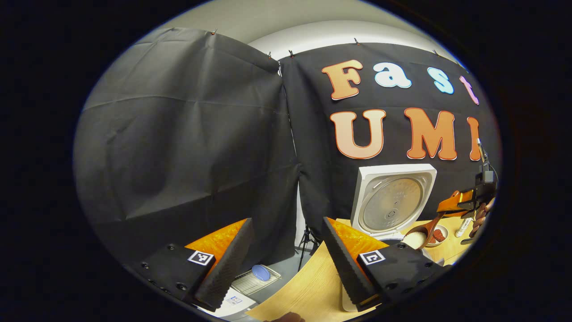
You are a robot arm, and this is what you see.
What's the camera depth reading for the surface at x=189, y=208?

The surface at x=189, y=208 has a depth from the camera of 382 mm.

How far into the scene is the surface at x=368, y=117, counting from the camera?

Seen from the camera, the surface at x=368, y=117 lies at a depth of 682 mm.

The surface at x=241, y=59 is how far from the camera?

The depth of the surface at x=241, y=59 is 626 mm.

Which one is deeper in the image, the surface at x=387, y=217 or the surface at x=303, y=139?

When the surface at x=303, y=139 and the surface at x=387, y=217 are compared by camera distance, the farther is the surface at x=303, y=139.

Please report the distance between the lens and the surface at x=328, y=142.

From the lens, the surface at x=328, y=142 is about 915 mm away.

